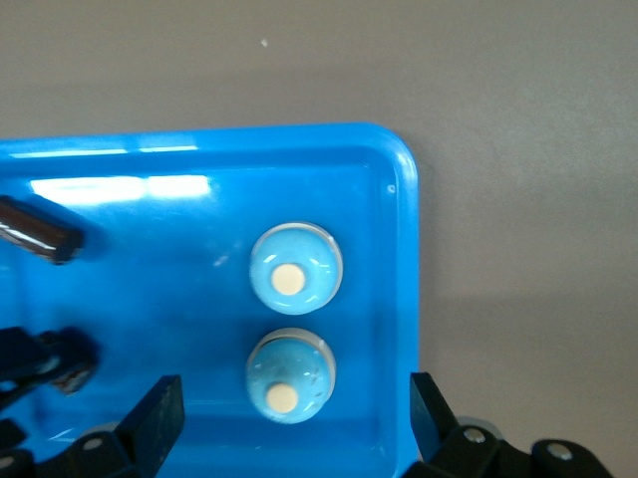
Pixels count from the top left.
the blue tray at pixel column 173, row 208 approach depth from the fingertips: 13.0 centimeters
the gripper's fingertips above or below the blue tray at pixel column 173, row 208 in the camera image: below
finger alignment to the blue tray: 9.7 centimeters to the left; 6.9 centimeters up
